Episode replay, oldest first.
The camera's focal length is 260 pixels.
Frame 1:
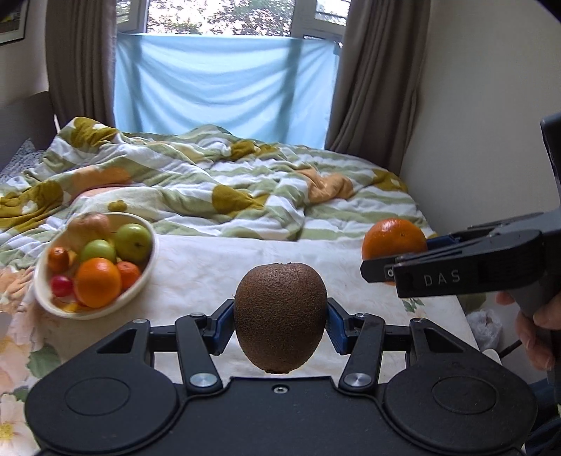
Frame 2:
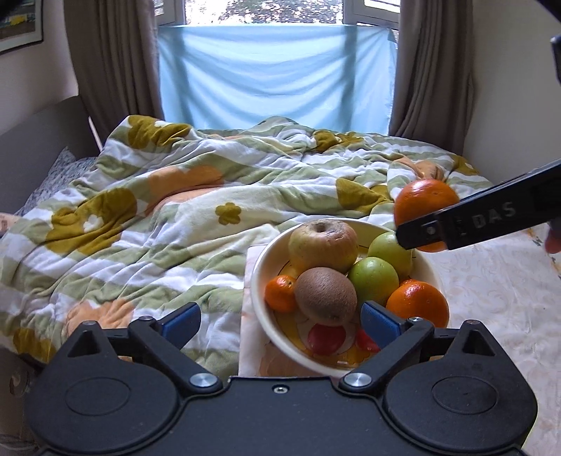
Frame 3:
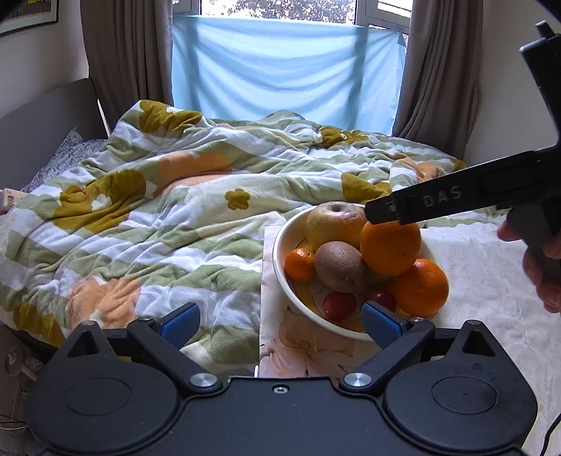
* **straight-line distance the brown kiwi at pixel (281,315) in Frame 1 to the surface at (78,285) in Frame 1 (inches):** 9
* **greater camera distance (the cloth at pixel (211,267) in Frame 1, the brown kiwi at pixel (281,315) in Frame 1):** cloth
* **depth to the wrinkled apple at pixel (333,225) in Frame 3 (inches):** 10
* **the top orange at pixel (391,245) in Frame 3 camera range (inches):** 8
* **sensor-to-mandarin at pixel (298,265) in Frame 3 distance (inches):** 10
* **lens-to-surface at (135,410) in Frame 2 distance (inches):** 2
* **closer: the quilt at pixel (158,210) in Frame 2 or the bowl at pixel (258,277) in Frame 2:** bowl
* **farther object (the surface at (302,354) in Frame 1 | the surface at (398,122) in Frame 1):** surface at (398,122) in Frame 1
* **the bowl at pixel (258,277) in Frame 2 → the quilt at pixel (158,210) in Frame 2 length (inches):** 21
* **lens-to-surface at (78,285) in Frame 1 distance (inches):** 8
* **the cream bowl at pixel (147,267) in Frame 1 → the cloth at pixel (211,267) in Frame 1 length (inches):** 3
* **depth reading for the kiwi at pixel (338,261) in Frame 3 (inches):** 9
